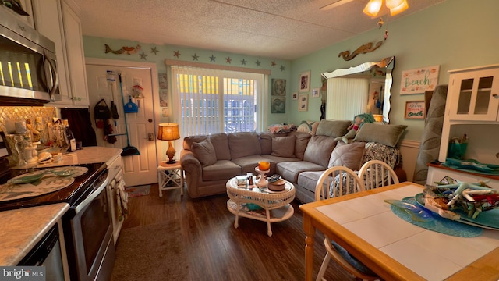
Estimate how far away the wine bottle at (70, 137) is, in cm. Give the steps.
Endpoints: (67, 119), (71, 151)
Actual size ≈ 32.6 cm
Size in pixels = √((71 − 67)² + (151 − 119)²) = 32 px
Focal length ≈ 200 px
Depth = focal length × actual size / size in pixels = 200 × 32.6 / 32 = 203.8 cm
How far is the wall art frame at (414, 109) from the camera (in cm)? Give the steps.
Endpoints: (404, 110), (425, 110)
Actual size ≈ 24.4 cm
Size in pixels = 425 − 404 = 21 px
Depth = focal length × actual size / size in pixels = 200 × 24.4 / 21 = 232.4 cm
